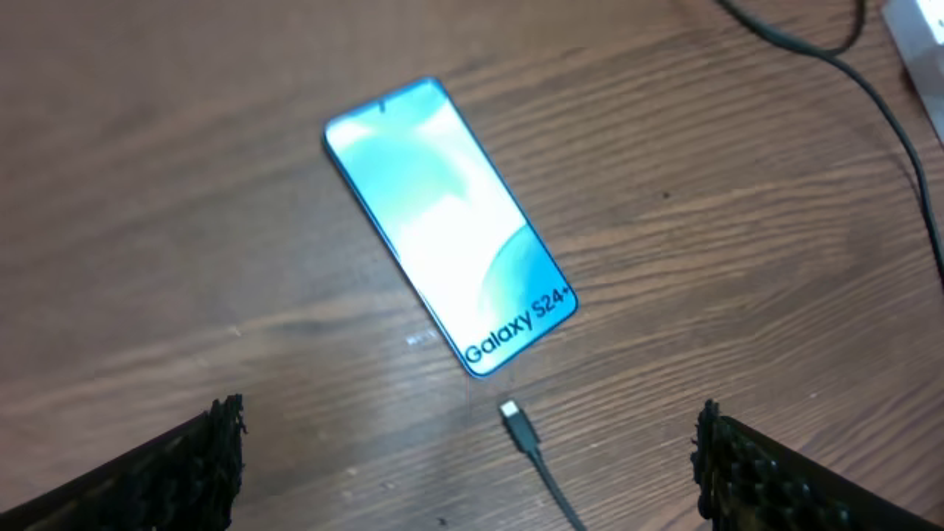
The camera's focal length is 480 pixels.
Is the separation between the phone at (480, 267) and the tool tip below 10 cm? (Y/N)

N

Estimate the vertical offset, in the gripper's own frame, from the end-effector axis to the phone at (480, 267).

4.2 cm down

